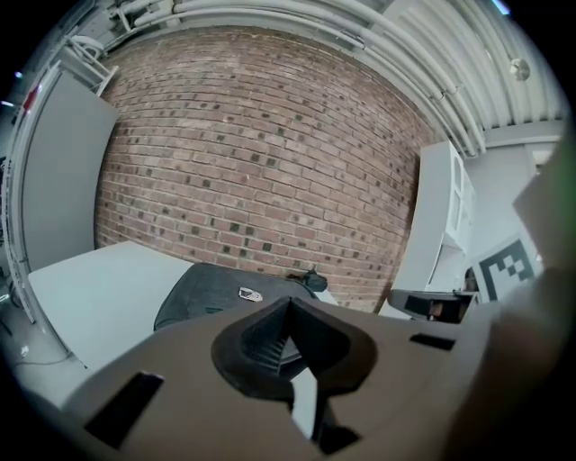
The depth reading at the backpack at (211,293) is 29.6cm.
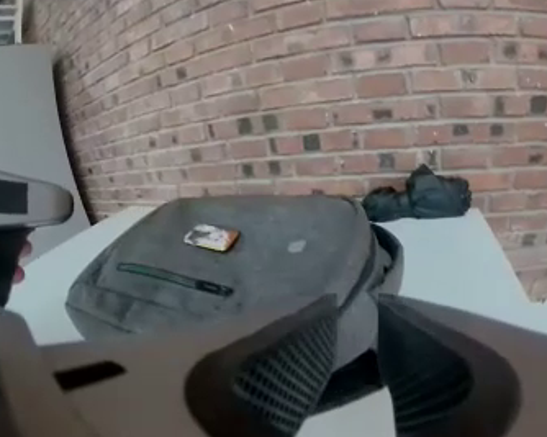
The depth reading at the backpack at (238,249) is 33.2cm.
